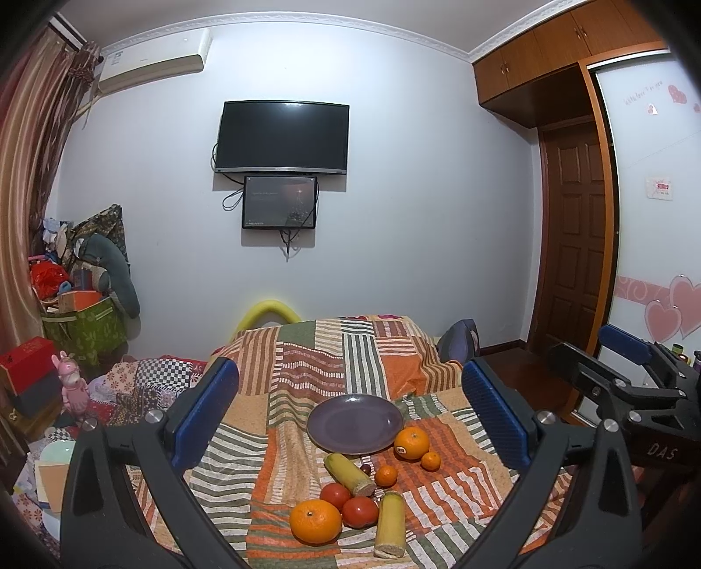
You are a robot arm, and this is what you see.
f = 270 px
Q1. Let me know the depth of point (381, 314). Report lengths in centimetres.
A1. around 169.7cm

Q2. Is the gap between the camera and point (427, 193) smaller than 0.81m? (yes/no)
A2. no

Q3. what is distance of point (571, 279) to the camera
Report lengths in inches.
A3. around 63.0in

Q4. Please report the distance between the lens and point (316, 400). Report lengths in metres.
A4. around 0.582m

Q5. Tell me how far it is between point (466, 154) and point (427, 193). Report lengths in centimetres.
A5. around 48.1cm

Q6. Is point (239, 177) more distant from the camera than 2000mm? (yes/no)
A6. no

